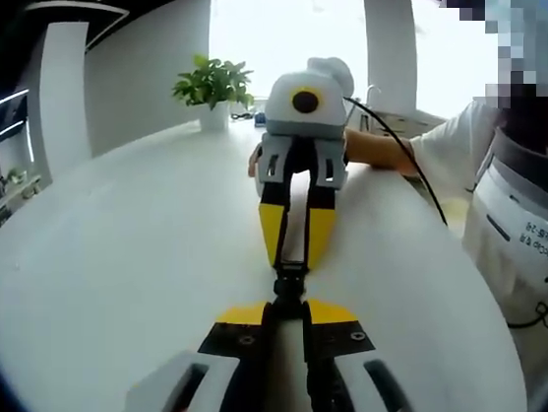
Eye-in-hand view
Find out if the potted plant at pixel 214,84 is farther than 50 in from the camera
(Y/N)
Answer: N
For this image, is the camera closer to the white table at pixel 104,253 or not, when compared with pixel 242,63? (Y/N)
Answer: Y
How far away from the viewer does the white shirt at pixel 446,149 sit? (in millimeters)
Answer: 249 mm
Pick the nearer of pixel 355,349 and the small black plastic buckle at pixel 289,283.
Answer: pixel 355,349
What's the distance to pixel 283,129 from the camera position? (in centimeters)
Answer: 19.3 cm
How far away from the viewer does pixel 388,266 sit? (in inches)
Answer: 6.1 in
